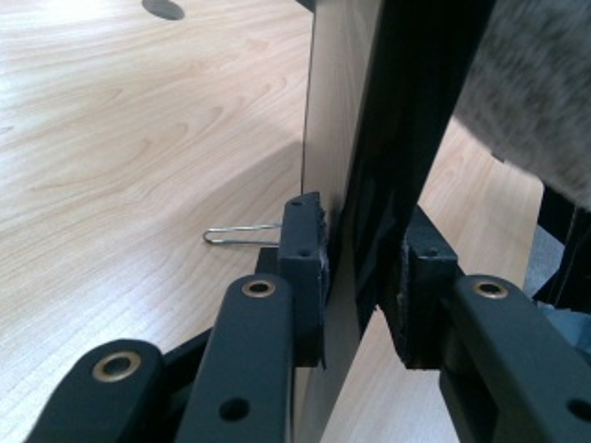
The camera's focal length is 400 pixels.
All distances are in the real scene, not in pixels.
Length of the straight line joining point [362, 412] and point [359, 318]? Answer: 19.5 centimetres
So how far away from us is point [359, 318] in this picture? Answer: 9.4 centimetres
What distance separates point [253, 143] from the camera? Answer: 38.4 centimetres
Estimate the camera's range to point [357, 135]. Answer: 7.0 centimetres
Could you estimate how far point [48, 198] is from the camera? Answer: 27.0 centimetres
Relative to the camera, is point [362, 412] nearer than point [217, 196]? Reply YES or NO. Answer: YES
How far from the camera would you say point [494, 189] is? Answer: 50.5 centimetres
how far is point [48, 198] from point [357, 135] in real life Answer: 26.6 centimetres
